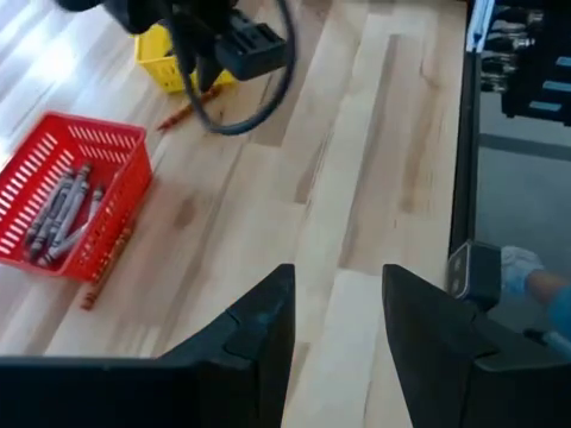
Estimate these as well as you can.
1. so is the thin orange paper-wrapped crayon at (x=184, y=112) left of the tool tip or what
yes
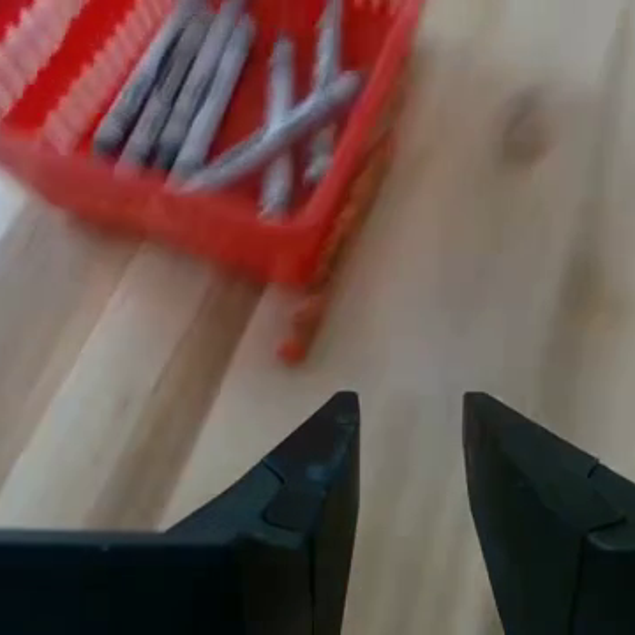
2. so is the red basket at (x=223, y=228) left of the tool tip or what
yes
